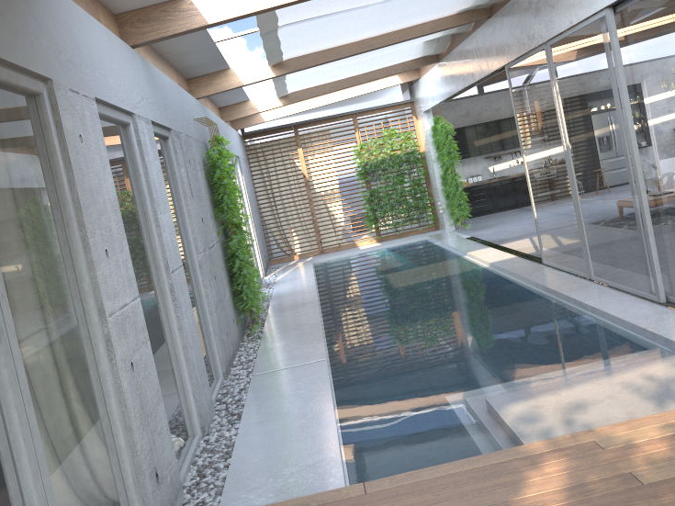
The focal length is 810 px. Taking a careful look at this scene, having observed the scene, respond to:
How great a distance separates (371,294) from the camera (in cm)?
1197

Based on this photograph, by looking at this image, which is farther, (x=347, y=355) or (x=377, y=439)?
(x=347, y=355)

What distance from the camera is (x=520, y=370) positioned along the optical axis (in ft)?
21.2

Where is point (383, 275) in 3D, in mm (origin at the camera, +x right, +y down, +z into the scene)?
(773, 383, 13661)

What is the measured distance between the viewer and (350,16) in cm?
926

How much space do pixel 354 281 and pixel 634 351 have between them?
25.2ft

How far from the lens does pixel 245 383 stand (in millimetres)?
7710

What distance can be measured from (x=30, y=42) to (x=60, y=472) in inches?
76.5

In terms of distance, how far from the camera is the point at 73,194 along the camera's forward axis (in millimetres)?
4106

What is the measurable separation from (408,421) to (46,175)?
10.2ft

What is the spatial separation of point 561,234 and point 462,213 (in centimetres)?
689

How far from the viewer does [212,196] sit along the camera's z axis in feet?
31.9

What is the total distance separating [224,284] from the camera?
9.44 meters

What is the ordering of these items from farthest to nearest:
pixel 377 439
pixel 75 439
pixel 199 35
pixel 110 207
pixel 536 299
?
1. pixel 536 299
2. pixel 199 35
3. pixel 377 439
4. pixel 110 207
5. pixel 75 439

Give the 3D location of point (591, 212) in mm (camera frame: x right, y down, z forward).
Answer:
(2747, -436, 8682)

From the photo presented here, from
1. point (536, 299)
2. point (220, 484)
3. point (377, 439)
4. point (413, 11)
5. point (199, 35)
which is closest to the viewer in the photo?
point (220, 484)

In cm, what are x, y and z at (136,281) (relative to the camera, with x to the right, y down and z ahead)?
(-130, 18, 533)

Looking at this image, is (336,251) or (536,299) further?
(336,251)

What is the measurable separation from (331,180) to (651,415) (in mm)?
14759

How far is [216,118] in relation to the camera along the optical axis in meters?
12.9

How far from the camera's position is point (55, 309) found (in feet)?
12.0

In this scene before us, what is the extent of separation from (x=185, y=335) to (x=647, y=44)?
14.7 ft

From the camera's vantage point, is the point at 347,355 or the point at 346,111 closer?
the point at 347,355
